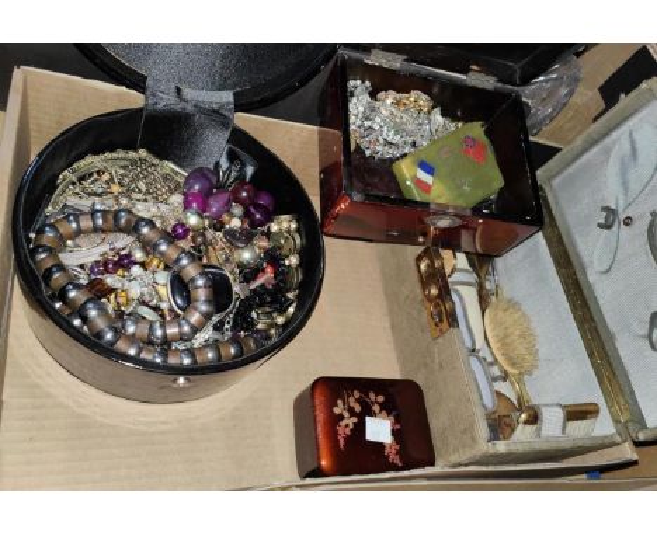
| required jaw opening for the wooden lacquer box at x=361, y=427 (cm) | 11 |
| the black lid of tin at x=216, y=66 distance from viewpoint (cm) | 88 |
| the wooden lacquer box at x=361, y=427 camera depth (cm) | 87 |
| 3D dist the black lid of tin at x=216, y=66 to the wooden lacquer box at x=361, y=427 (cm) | 32 |
